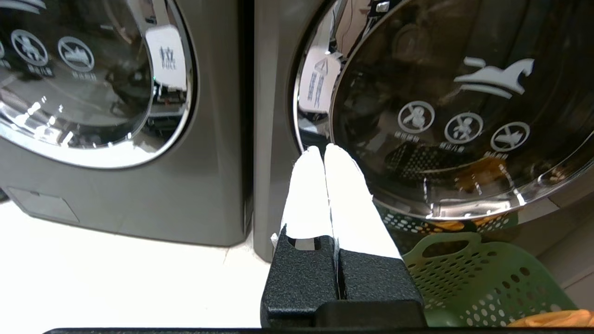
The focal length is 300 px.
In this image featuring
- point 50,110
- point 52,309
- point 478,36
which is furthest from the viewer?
point 52,309

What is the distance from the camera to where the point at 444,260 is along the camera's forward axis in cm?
62.8

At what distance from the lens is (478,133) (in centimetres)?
46.7

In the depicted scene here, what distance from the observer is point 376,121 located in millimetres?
479

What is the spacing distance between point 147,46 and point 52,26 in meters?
0.15

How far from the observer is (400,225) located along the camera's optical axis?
60.9cm

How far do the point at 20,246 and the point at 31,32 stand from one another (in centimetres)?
64.4

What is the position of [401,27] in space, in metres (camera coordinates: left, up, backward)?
(-0.132, 0.173, -0.380)

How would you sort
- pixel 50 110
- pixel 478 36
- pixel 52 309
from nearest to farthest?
pixel 478 36, pixel 50 110, pixel 52 309

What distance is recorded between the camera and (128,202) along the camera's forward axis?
74.6 cm

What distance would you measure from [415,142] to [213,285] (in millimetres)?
622

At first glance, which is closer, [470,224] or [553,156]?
[553,156]

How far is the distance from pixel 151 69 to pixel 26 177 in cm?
51.4

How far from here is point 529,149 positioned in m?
0.49

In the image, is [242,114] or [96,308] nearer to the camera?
[242,114]

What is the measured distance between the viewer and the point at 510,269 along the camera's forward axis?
2.121 feet

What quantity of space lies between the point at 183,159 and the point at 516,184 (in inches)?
25.14

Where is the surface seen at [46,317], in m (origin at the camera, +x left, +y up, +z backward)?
(0.585, -0.358, -0.702)

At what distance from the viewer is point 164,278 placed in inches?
31.38

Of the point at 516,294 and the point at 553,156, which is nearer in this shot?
the point at 553,156

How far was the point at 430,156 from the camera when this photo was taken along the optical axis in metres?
0.51

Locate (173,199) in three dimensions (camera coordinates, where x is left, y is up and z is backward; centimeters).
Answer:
(29.6, -8.2, -72.8)

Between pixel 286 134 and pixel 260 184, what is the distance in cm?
16.6
